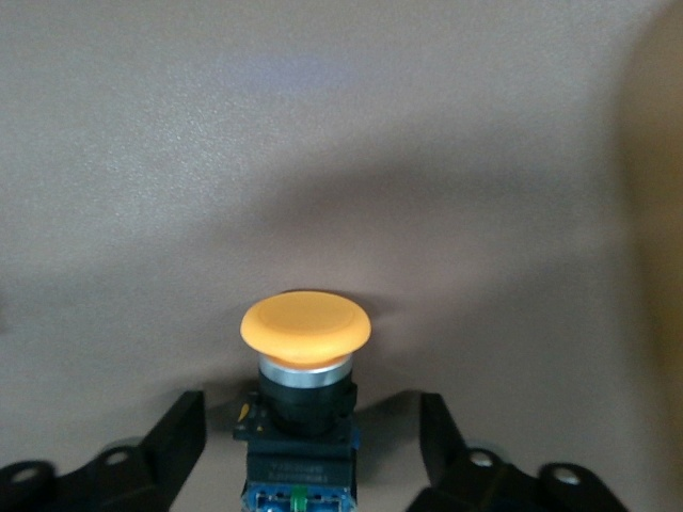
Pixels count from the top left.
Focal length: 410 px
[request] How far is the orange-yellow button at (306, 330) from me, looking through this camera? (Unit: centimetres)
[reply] 11.9 centimetres
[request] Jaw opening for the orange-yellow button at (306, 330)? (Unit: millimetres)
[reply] 38 millimetres
